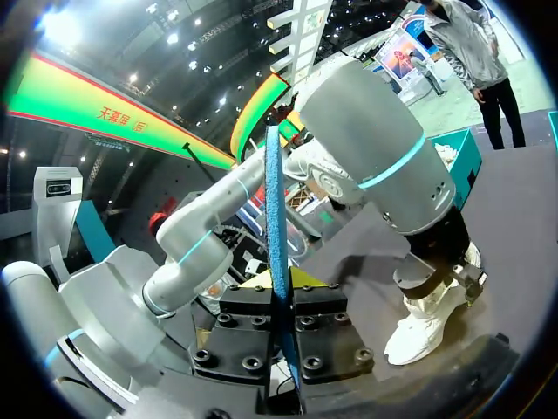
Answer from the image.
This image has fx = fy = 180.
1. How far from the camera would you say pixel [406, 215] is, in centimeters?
14.5 cm.
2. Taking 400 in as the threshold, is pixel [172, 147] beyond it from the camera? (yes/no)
No.
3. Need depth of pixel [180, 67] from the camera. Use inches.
143.9 in.
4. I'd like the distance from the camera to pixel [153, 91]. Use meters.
3.660 m.
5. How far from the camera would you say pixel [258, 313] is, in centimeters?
7.4 cm.
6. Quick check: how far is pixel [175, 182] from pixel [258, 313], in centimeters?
772.8 cm.
